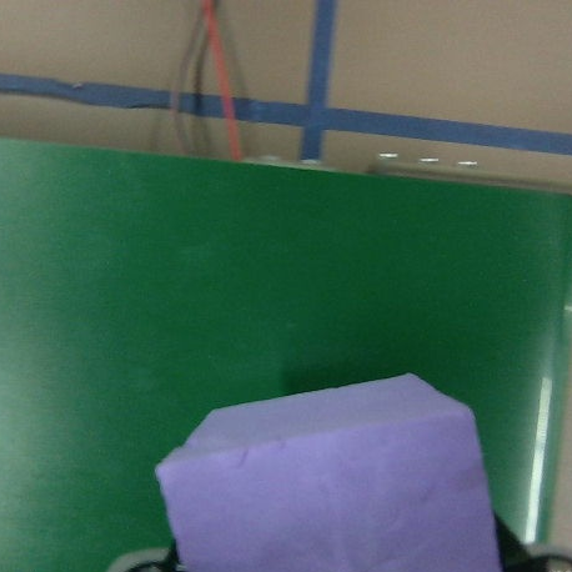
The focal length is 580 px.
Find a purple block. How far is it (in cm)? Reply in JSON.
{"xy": [345, 492], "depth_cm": 11.7}
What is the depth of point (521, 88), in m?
0.272
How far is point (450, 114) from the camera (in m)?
0.271
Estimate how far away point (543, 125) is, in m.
0.273
